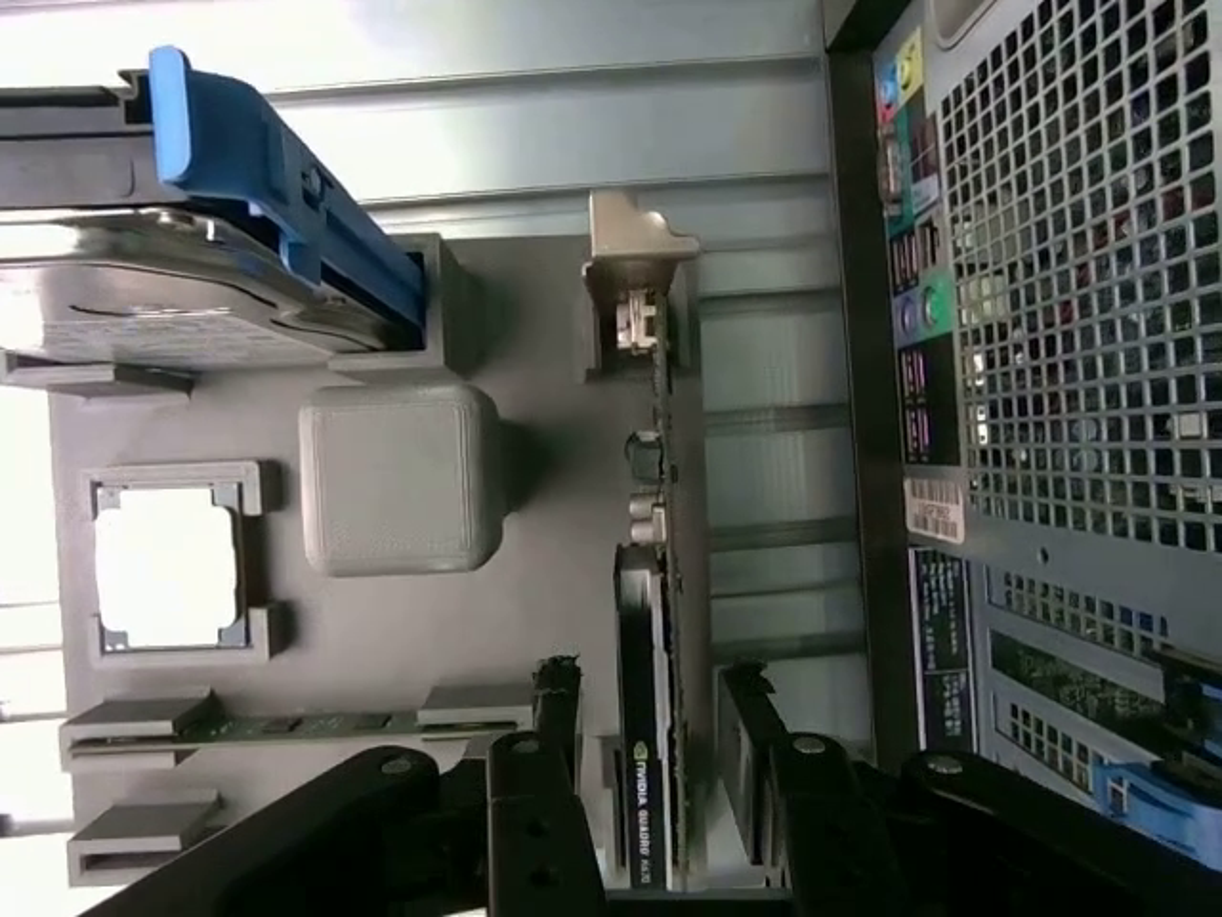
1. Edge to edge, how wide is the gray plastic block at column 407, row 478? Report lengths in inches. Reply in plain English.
Close to 1.2 inches.
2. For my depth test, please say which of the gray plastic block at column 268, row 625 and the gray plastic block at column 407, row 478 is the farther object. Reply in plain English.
Farther: the gray plastic block at column 268, row 625
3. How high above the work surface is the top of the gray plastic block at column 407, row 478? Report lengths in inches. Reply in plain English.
It reaches 5.6 inches.
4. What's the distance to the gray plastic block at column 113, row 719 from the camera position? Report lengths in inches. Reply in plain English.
Somewhere near 9.0 inches.
